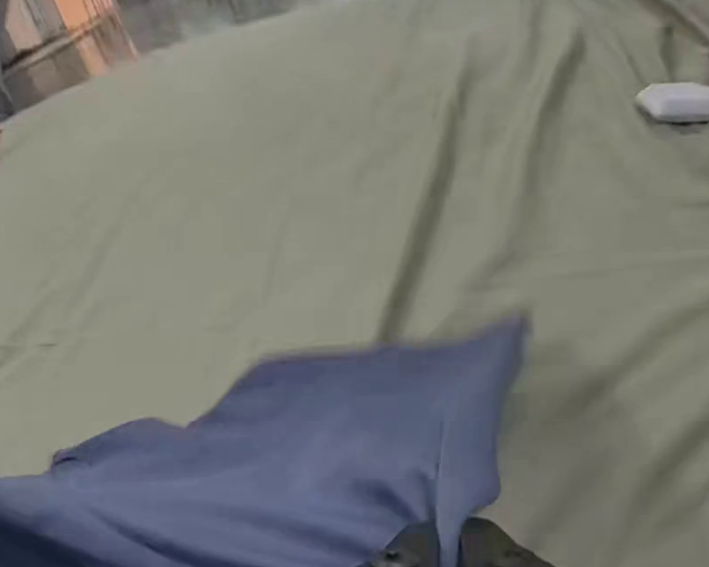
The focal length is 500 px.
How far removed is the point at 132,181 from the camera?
53.5cm

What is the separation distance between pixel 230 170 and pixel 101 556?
365mm

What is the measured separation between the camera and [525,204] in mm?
333

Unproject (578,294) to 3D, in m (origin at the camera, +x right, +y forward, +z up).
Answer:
(0.130, 0.271, -0.006)

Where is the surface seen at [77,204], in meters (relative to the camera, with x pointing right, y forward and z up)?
(-0.333, 0.546, 0.095)

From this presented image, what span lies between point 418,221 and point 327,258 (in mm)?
68

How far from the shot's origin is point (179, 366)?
321mm

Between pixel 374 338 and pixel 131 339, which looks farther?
pixel 131 339

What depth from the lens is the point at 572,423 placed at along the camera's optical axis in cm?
22.1

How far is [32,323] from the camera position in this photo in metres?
0.41

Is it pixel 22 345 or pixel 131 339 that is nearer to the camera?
pixel 131 339

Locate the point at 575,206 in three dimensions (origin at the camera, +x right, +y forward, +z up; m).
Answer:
(0.151, 0.320, 0.055)

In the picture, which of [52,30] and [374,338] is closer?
[374,338]

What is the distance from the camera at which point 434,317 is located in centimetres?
29.0

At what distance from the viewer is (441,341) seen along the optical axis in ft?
0.91

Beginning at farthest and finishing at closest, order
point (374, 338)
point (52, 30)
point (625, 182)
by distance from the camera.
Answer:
1. point (52, 30)
2. point (625, 182)
3. point (374, 338)

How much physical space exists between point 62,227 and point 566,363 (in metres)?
0.54

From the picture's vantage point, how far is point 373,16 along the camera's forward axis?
720mm

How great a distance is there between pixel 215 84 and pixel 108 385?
1.625ft

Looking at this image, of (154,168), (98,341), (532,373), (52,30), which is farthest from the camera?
(52,30)

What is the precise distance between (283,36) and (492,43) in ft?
1.22

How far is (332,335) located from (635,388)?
17.5 centimetres

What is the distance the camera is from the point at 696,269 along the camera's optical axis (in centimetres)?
25.6
